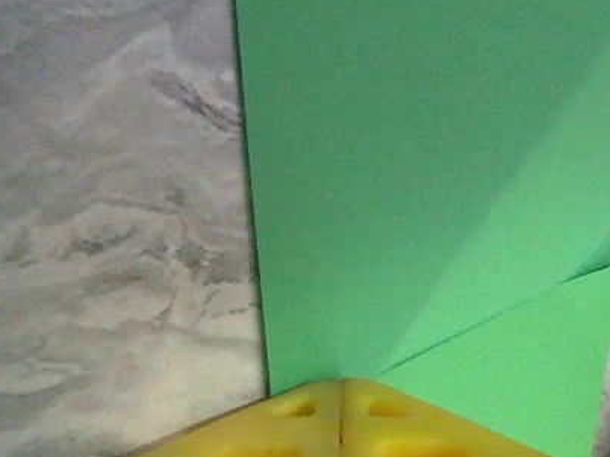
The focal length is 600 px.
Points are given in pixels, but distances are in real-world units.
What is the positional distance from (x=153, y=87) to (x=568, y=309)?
0.369 ft

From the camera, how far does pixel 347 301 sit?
90 millimetres

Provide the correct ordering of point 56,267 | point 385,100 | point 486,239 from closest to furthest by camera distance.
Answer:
point 56,267 → point 385,100 → point 486,239

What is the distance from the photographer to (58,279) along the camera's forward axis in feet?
0.205

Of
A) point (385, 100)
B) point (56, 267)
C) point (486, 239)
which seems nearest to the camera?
point (56, 267)

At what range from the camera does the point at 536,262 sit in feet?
0.400

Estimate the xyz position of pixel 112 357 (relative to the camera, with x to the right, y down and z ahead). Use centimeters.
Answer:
(-2.2, 1.5, 6.9)

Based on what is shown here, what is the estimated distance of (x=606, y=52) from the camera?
0.118 meters

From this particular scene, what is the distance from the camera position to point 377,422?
0.249ft

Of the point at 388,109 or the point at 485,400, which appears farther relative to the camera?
the point at 485,400

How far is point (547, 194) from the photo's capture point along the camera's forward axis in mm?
117

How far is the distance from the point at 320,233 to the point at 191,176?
22mm

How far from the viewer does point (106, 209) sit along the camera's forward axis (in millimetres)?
63

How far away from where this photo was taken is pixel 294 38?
7.1cm

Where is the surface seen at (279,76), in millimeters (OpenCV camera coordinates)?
(-3, -18, 71)

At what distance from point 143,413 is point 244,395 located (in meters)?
0.015

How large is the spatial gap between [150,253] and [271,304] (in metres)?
0.020

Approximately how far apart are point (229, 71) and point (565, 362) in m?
0.117

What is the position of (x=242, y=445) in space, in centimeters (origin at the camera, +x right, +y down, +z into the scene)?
(-0.7, 2.6, 7.3)

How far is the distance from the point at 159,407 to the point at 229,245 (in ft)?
0.071

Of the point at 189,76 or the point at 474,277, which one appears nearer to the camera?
the point at 189,76

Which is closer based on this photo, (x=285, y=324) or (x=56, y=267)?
(x=56, y=267)

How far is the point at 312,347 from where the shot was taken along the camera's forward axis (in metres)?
0.088
